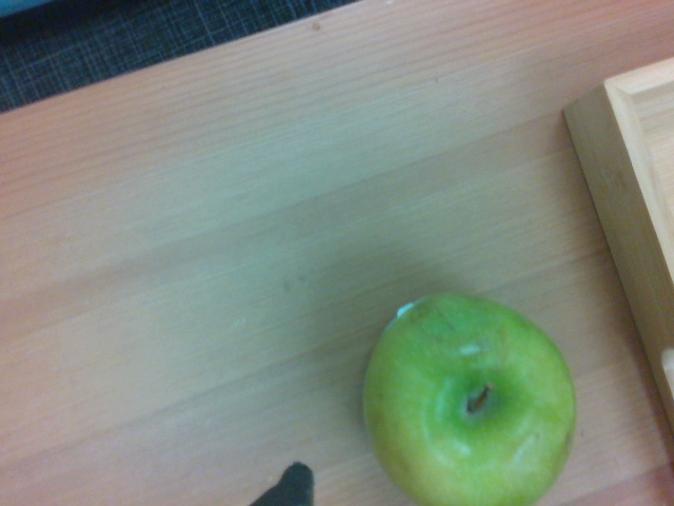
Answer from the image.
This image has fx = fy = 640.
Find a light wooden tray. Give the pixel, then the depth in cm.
<632, 201>, 23.6 centimeters
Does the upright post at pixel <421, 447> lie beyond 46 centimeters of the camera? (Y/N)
Not visible
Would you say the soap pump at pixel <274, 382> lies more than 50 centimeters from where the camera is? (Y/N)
No soap pump in this image
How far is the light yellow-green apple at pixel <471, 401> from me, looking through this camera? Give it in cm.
19.7 centimeters
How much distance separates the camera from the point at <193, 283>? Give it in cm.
24.8 centimeters
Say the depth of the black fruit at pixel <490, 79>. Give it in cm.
No black fruit visible
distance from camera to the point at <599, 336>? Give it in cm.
25.7 centimeters
